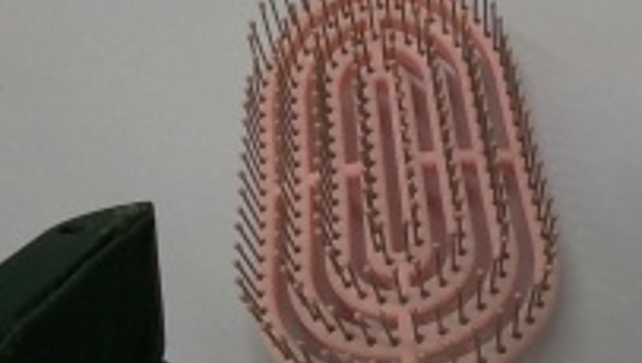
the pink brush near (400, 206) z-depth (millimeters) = 163
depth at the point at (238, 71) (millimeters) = 209
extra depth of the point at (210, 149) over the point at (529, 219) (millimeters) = 39
